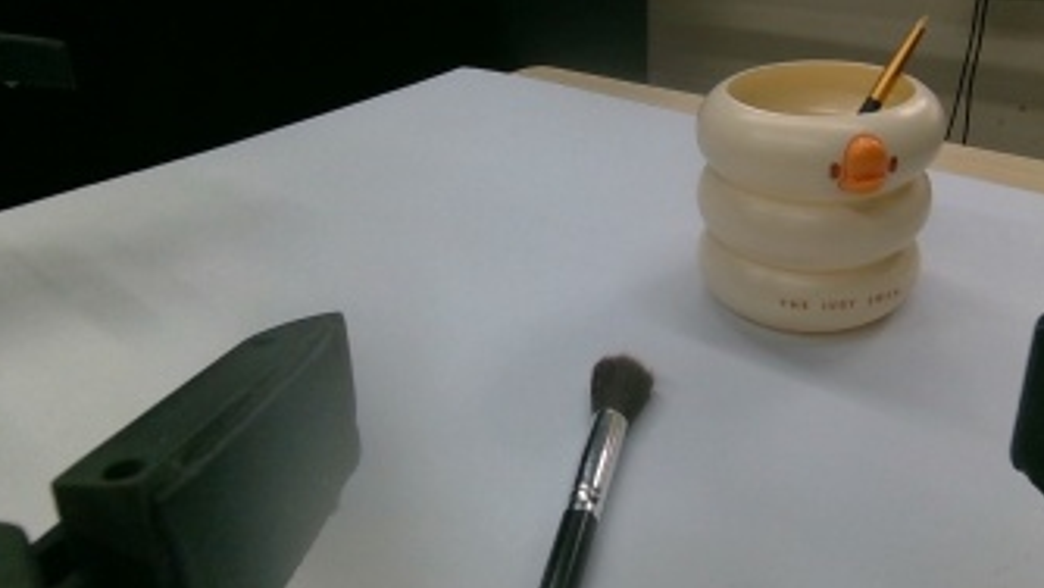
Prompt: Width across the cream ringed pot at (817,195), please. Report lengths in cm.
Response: Approximately 9.7 cm.

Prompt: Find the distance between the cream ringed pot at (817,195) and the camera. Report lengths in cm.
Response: The cream ringed pot at (817,195) sits about 26.6 cm away.

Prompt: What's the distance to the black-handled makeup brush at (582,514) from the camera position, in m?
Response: The depth is 0.224 m.

